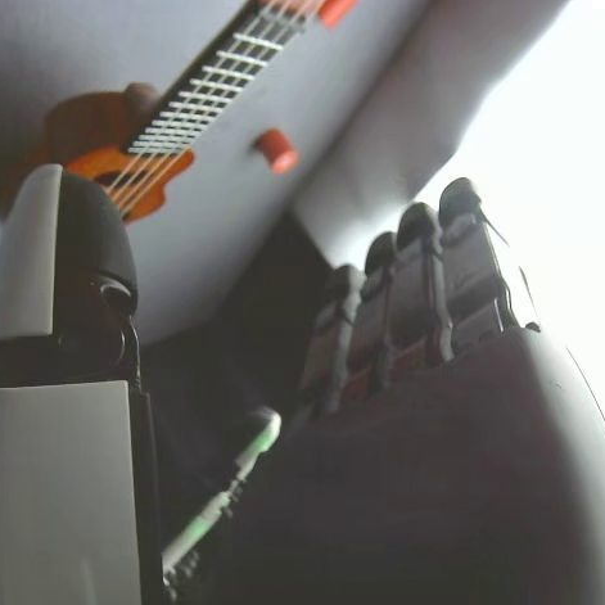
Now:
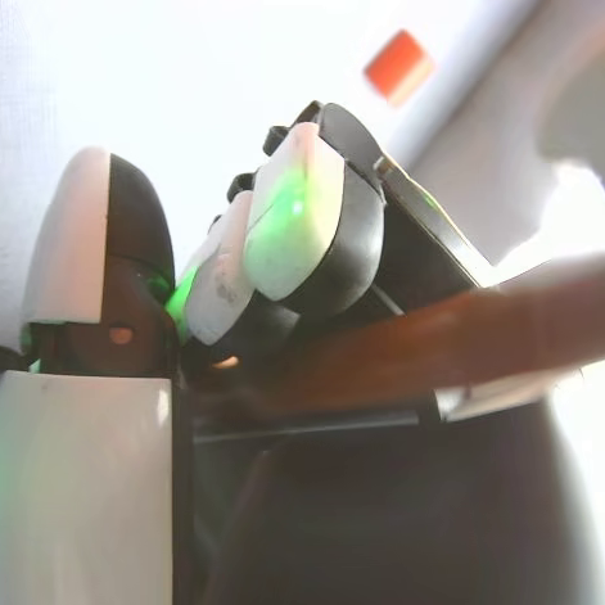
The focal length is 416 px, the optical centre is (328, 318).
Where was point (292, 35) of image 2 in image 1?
out of view
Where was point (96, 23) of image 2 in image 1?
out of view
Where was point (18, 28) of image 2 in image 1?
out of view
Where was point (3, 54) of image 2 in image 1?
out of view
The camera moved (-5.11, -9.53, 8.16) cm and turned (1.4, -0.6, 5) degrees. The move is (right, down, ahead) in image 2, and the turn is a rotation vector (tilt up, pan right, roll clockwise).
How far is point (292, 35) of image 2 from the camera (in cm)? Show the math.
In image 1: out of view, so can't triangulate
Estimated depth ≈ 16.0 cm
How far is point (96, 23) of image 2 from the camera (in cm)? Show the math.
In image 1: out of view, so can't triangulate
Estimated depth ≈ 11.0 cm
